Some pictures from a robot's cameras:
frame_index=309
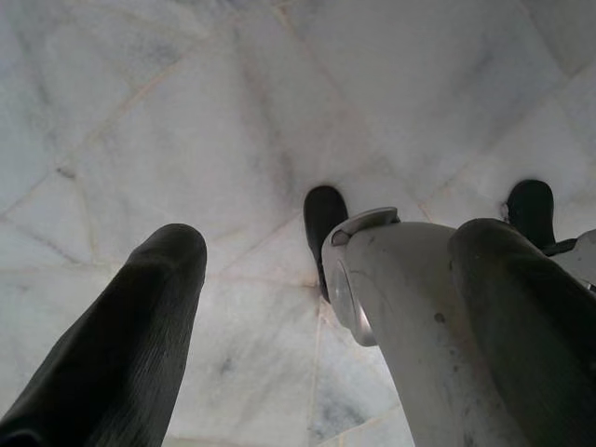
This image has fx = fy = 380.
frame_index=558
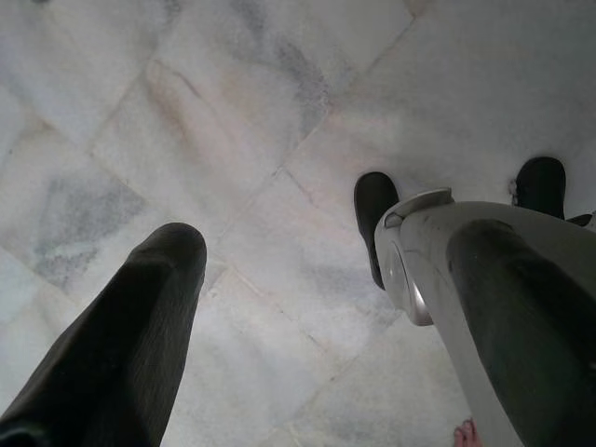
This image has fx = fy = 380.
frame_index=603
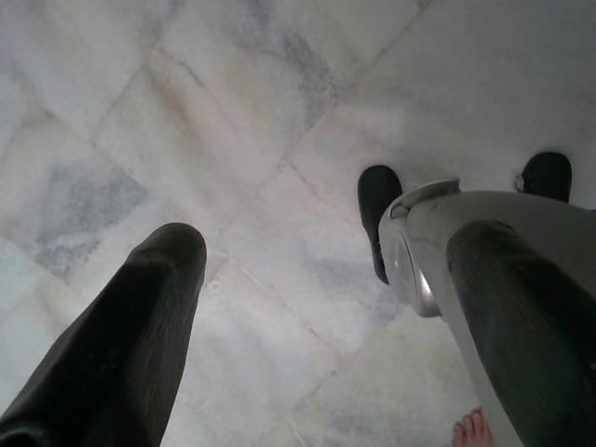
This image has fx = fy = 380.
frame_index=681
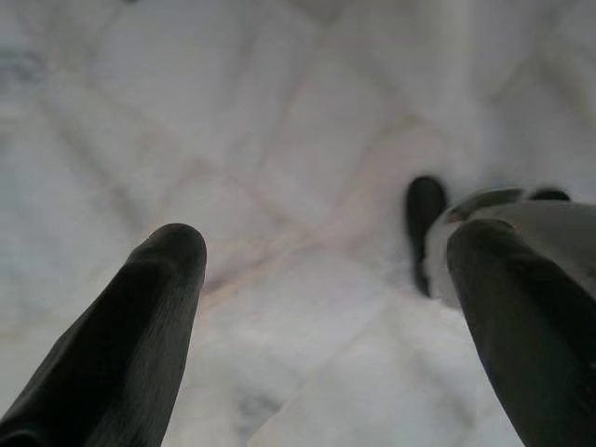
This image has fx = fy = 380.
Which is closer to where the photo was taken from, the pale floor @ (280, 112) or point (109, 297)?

point (109, 297)

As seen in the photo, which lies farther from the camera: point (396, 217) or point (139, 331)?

point (396, 217)

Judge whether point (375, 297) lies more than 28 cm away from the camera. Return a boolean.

True

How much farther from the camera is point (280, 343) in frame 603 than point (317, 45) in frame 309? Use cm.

8.5

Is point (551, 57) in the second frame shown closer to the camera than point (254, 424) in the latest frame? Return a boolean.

True

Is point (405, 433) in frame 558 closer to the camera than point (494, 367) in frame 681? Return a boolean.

False

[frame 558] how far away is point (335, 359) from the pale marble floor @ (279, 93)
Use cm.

44.7

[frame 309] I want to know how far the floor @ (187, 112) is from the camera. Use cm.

57.3

